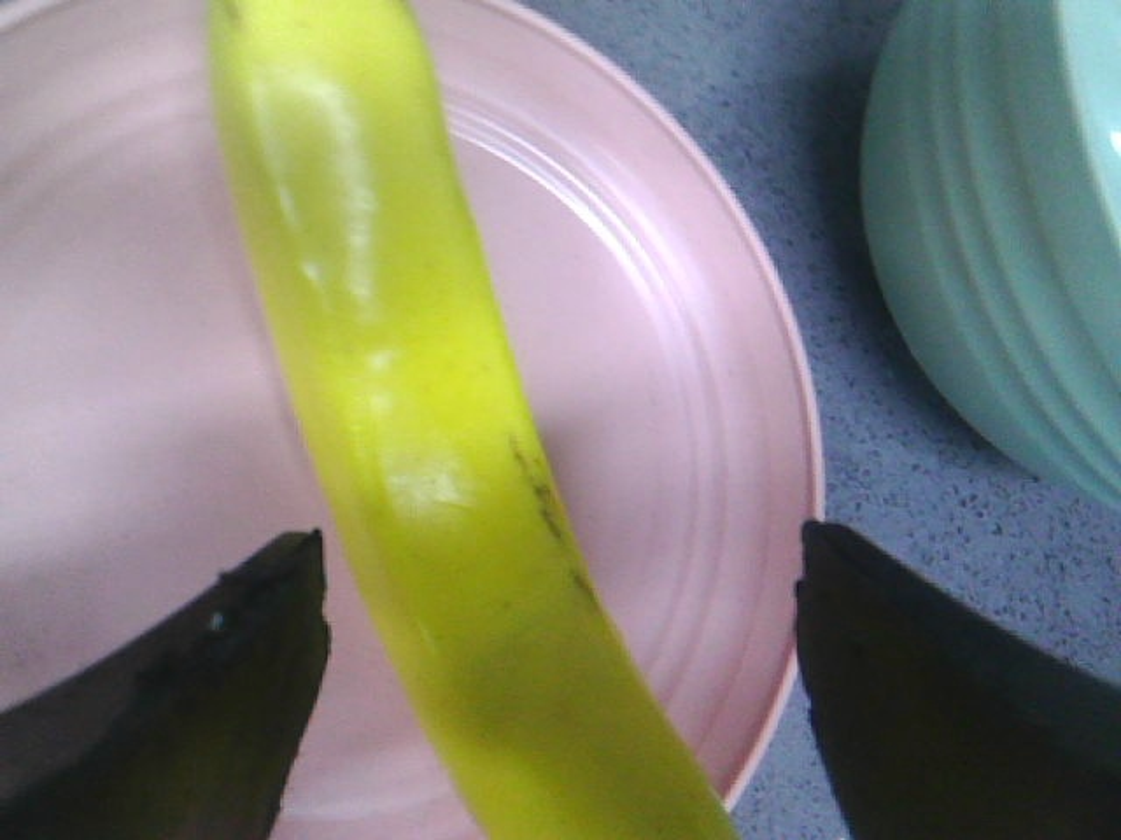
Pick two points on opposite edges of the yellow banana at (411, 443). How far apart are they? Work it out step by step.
Actual span ≈ 3.8 cm
Opposite edges: (320, 479), (524, 399)
Span in the image = √((524 - 320)² + (479 - 399)²) = 219 px
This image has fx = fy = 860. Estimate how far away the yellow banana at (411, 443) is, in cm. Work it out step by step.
Depth = focal length · actual span / span in the image = 860 · 3.8 / 219 = 14.9 cm
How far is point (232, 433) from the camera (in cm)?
16.7
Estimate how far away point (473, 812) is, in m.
0.15
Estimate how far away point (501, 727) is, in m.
0.14
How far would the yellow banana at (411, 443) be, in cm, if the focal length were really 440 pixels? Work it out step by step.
Depth = focal length · actual span / span in the image = 440 · 3.8 / 219 = 7.6 cm
